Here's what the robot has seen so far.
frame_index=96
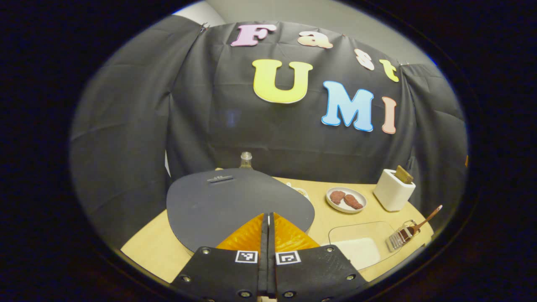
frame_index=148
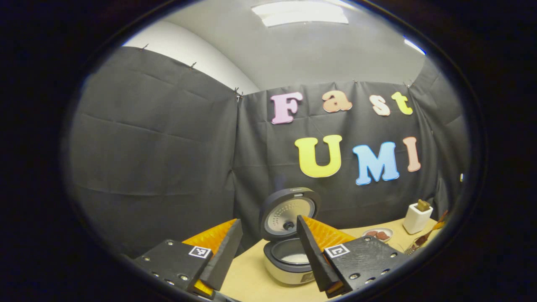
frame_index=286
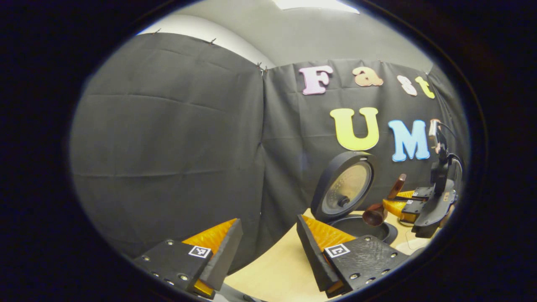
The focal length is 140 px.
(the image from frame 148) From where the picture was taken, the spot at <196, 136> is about 91.1 centimetres away.
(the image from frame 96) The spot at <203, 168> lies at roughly 85.2 centimetres from the camera.
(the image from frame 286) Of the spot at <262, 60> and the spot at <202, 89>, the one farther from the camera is the spot at <262, 60>.
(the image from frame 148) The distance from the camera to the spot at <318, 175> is 91.1 centimetres.
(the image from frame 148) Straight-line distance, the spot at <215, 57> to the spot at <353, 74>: 299.2 centimetres.
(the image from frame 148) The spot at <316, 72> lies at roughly 247.4 centimetres from the camera.
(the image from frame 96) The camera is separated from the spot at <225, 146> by 78.9 centimetres.
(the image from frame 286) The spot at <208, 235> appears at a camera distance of 10.0 centimetres.
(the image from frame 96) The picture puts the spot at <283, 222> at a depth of 12.0 centimetres.
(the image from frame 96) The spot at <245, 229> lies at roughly 10.6 centimetres from the camera.
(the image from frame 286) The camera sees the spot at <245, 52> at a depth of 183.3 centimetres.
